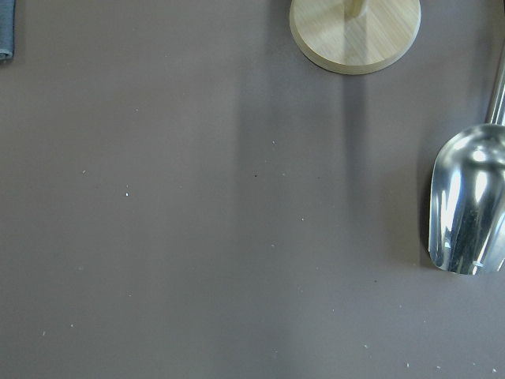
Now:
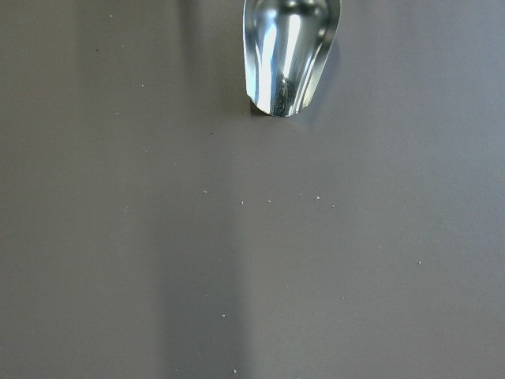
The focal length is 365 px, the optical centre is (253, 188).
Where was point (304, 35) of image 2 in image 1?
[491, 195]
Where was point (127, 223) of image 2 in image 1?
[276, 370]
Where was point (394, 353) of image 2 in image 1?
out of view
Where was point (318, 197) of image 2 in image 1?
[494, 370]
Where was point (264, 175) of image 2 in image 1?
[434, 336]
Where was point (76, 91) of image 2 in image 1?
[231, 216]
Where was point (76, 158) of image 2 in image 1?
[225, 288]
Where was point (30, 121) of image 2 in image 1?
[178, 242]
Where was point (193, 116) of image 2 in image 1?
[356, 259]
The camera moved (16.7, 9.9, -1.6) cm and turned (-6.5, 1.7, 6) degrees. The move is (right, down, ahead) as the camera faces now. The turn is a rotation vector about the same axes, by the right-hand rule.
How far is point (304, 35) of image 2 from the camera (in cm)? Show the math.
Match in image 1: (491, 195)
Lens distortion: small
Without the rotation = (491, 195) rotated by (6.5, -1.7, -6) degrees = (475, 130)
Disparity in x = 475 − 304 = 171 px
Pixels from centre = 475 − 253 = 222 px
Depth = (focal length × move right − pixels from centre × move ahead) / disparity = (365 × 16.7 − 222 × (-1.6)) / 171 = (6095.5 − (-355.2)) / 171 = 6450.7 / 171 = 37.7 cm
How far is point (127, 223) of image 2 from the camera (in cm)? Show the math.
Match in image 1: (276, 370)
Lens distortion: small
Without the rotation = (276, 370) rotated by (6.5, -1.7, -6) degrees = (280, 318)
Disparity in x = 280 − 127 = 153 px
Pixels from centre = 280 − 253 = 27 px
Depth = (focal length × move right − pixels from centre × move ahead) / disparity = (365 × 16.7 − 27 × (-1.6)) / 153 = (6095.5 − (-43.2)) / 153 = 6138.7 / 153 = 40.1 cm
